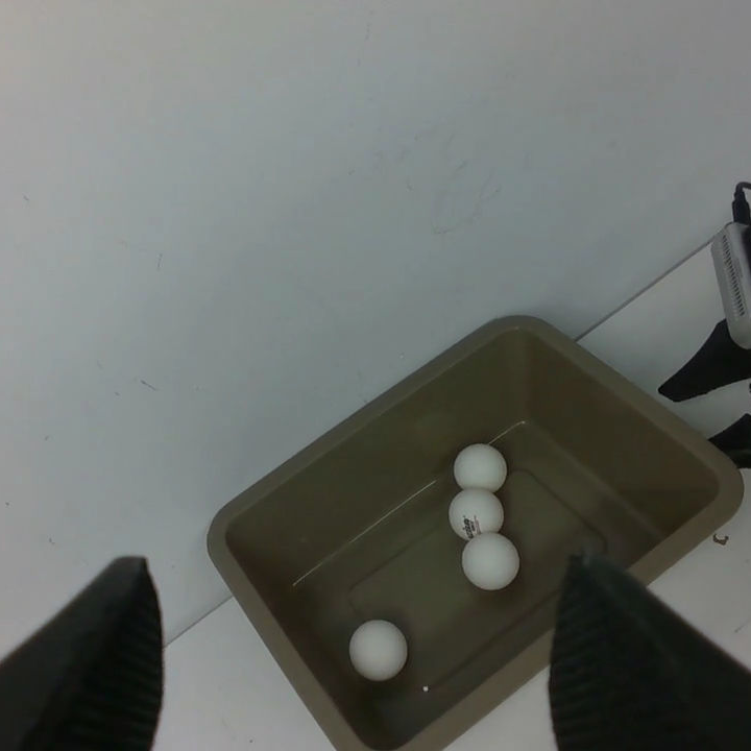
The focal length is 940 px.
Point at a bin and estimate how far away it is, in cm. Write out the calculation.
Position in the image: (248, 522)
Edge pixels: (280, 665), (651, 397)
Apparent span = sqrt((651 - 280)**2 + (665 - 397)**2) = 458 px
Physical span ~ 30.5 cm
Distance from the camera = focal length * physical span / apparent span = 940 * 30.5 / 458 = 62.6 cm
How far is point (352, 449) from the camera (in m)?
0.68
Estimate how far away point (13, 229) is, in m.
0.45
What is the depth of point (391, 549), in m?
0.71
